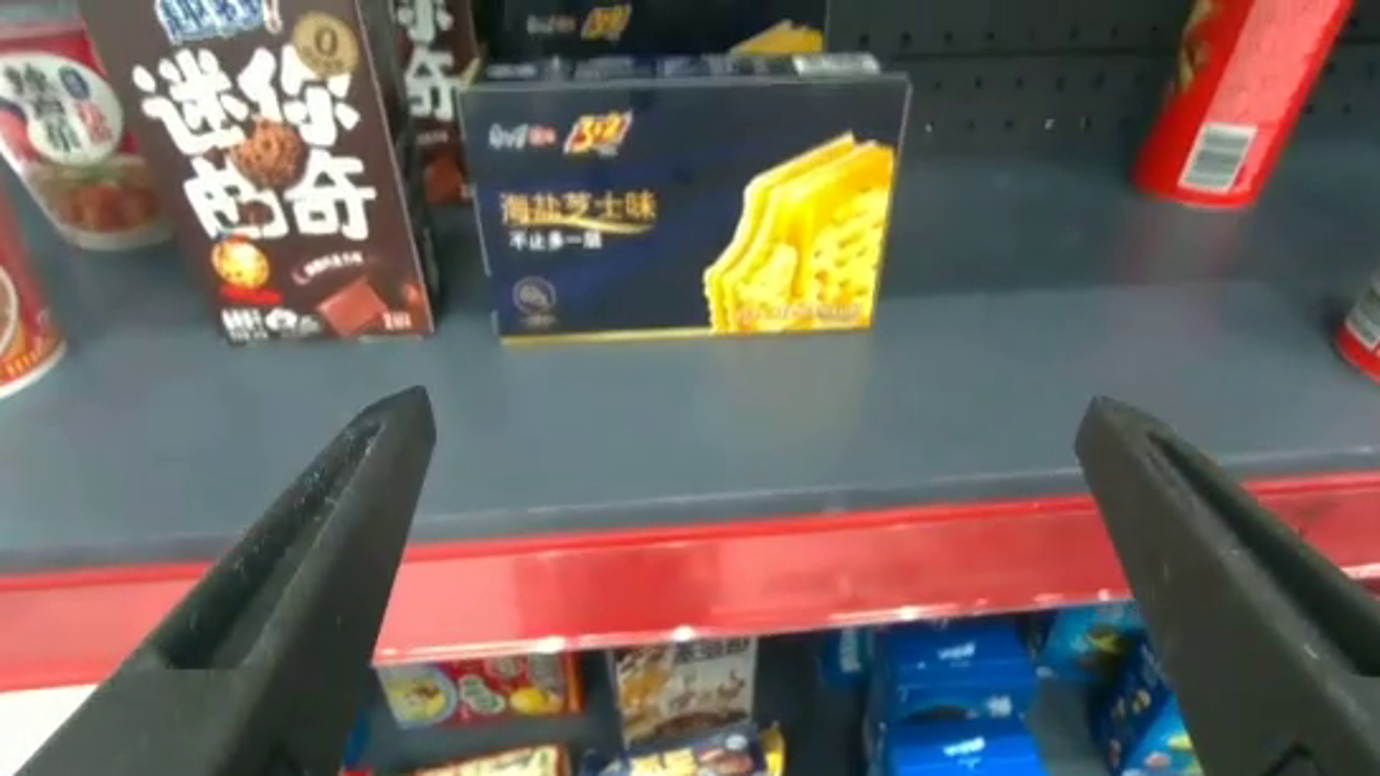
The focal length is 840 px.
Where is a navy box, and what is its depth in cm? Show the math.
Location: (681, 173)
Edges: (474, 201), (890, 191)
Apparent span = sqrt((890 - 474)^2 + (201 - 191)^2) = 416 px
Actual span ≈ 14.7 cm
Distance from the camera = focal length * actual span / apparent span = 840 * 14.7 / 416 = 29.7 cm
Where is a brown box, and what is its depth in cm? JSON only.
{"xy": [252, 79], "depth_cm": 25.3}
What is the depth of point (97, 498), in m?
0.255
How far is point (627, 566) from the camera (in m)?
0.258
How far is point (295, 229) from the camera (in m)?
0.285
